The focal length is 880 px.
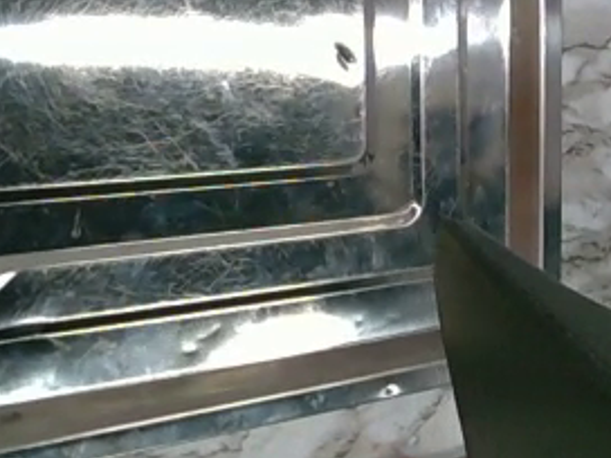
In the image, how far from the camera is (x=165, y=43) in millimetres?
290

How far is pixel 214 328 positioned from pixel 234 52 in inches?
3.85

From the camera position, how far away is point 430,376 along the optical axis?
36.0 centimetres

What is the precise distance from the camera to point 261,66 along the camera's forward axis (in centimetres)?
30.9

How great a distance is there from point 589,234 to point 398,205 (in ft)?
0.35

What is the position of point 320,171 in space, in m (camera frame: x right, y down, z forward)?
(0.005, -0.022, 0.328)

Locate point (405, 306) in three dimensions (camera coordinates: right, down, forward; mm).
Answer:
(39, 30, 357)

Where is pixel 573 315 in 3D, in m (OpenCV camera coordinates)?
(0.030, 0.010, 0.104)

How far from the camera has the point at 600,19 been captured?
0.39 meters

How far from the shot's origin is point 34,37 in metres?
0.27

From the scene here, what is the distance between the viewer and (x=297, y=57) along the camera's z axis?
1.037 feet

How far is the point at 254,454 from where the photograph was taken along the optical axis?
333 millimetres

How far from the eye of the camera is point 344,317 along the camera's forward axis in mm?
343

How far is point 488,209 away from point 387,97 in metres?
0.07

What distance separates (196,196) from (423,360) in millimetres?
118

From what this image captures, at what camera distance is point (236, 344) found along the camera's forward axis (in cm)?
32.1

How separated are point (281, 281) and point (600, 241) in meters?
0.16
